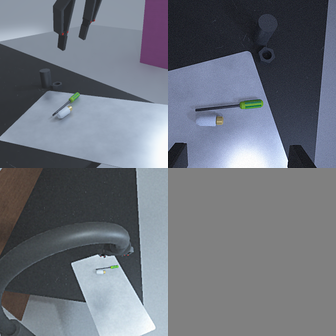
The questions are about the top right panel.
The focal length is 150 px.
which way to nudge the arm for the cylinder at (264, 30), left or right
Options: right | left
right
Verify: TCP axis passes within 1 cm of the screwdriver at (241, 105).
Options: Yes | No
No
Should you shift left or right to be lined up with the nut at (268, 52)?
Options: left | right
right
Which way is the plug at (209, 120), left or right of the gripper jaws?
Options: left | right
left
